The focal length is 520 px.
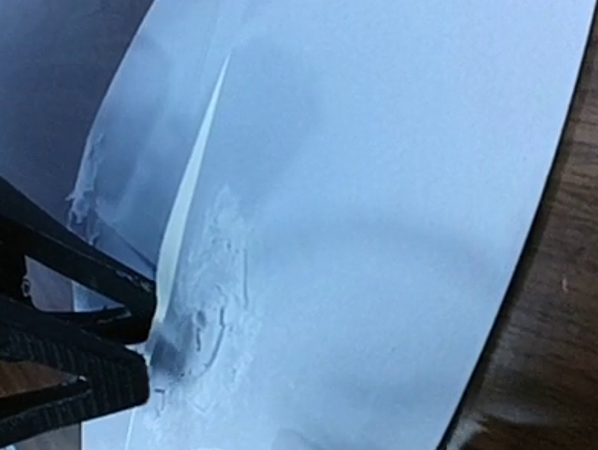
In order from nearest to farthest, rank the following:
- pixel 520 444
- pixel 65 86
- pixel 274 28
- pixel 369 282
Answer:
pixel 520 444 < pixel 369 282 < pixel 274 28 < pixel 65 86

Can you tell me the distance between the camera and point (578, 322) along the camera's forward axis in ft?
0.263

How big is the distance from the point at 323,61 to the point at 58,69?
19.9cm

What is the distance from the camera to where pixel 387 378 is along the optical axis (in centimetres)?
10.3

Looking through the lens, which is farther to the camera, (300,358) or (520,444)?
(300,358)

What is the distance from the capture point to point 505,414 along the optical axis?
0.088 metres

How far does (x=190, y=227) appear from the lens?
149mm

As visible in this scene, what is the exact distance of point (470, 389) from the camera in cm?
9.3

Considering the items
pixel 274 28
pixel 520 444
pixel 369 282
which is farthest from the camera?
pixel 274 28

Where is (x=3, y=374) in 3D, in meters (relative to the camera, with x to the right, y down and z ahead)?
(-0.193, 0.098, 0.292)

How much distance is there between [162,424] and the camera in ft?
0.506

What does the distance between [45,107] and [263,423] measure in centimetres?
22.6

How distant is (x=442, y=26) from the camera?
0.329 feet

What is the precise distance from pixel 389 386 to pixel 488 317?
0.026 meters

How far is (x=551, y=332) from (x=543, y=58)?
5.0cm

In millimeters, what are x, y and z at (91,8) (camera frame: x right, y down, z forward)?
(-108, -110, 236)

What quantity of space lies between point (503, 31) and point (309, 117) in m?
0.050

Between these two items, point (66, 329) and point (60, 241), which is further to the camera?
point (60, 241)

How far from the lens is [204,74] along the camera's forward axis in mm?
152

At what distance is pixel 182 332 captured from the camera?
0.487 ft

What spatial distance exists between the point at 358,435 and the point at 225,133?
86 millimetres

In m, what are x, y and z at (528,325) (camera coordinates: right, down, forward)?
(0.041, 0.018, 0.087)

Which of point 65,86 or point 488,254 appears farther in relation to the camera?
point 65,86
